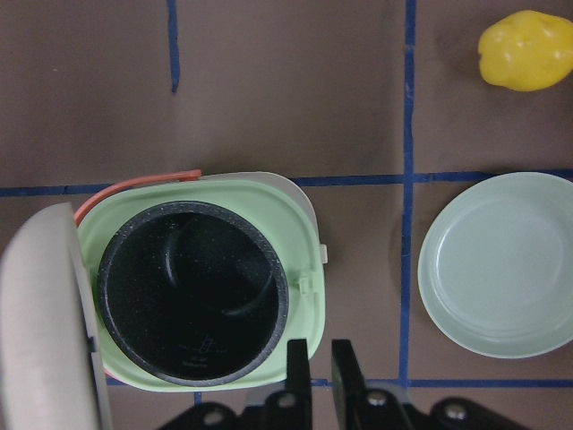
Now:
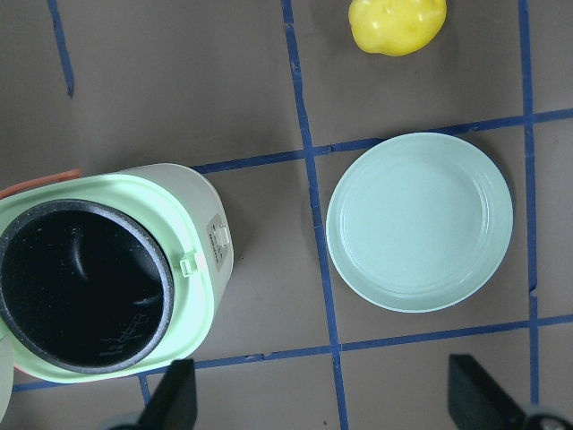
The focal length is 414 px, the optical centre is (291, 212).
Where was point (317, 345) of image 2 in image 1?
[384, 377]
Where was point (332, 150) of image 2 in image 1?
[433, 178]
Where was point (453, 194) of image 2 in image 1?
[555, 240]
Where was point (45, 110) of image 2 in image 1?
[146, 103]
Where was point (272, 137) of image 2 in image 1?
[373, 158]
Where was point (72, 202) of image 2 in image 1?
[200, 204]
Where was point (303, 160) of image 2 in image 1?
[401, 185]
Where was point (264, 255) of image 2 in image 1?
[345, 277]
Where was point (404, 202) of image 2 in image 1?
[501, 241]
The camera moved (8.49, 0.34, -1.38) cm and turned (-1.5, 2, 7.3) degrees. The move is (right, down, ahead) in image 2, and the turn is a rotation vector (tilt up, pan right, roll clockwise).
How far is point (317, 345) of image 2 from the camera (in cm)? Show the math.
Same point in image 1: (384, 377)
Lens distortion: small
With the camera's turn undone = (384, 377) rotated by (1.5, -2, -7.3) degrees = (387, 351)
Shift in x = 387 − 317 = 70 px
Pixels from centre = 387 − 291 = 96 px
Depth = (focal length × move right − pixels from centre × move ahead) ÷ shift = (414 × 8.49 − 96 × (-1.38)) ÷ 70 = (3514.86 − (-132.48)) ÷ 70 = 3647.34 ÷ 70 = 52.1 cm
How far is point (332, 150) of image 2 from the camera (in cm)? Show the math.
Same point in image 1: (433, 178)
Lens distortion: small
With the camera's turn undone = (433, 178) rotated by (1.5, -2, -7.3) degrees = (411, 151)
Shift in x = 411 − 332 = 79 px
Pixels from centre = 411 − 291 = 120 px
Depth = (focal length × move right − pixels from centre × move ahead) ÷ shift = (414 × 8.49 − 120 × (-1.38)) ÷ 79 = (3514.86 − (-165.6)) ÷ 79 = 3680.46 ÷ 79 = 46.6 cm
